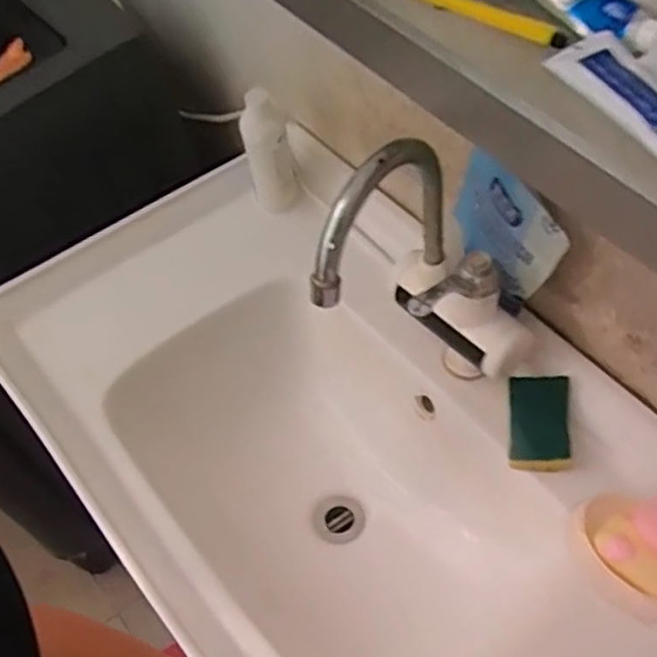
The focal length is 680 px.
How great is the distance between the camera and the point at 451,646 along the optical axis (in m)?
0.580

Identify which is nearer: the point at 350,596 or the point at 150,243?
the point at 350,596

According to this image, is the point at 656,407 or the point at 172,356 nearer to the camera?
the point at 656,407

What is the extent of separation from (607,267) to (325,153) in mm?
416

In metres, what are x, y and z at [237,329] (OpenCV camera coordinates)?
(-0.101, 0.006, 0.805)

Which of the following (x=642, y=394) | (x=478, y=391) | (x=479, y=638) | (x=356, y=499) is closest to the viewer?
(x=479, y=638)

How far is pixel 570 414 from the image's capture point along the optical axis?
0.644m

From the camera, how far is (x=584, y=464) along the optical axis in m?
0.611

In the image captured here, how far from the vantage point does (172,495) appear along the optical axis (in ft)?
2.605

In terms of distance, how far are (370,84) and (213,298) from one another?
310 millimetres

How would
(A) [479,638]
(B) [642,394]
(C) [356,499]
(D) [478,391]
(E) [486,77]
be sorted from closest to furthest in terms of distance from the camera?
(E) [486,77] < (A) [479,638] < (B) [642,394] < (D) [478,391] < (C) [356,499]

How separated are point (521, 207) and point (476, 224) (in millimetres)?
79

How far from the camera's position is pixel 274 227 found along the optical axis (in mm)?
910

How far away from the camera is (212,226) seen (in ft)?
2.952

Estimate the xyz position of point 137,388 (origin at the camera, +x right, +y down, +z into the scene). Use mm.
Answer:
(-213, 71, 790)

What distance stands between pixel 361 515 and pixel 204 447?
0.668ft

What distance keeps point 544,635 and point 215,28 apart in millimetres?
788

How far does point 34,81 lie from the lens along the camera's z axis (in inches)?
37.84

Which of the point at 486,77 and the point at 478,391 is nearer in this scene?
the point at 486,77

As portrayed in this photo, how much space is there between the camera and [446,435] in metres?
0.716

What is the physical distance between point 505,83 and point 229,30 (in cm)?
52.3

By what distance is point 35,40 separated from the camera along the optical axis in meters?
0.898

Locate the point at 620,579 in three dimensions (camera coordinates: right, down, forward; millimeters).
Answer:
(245, 209, 529)
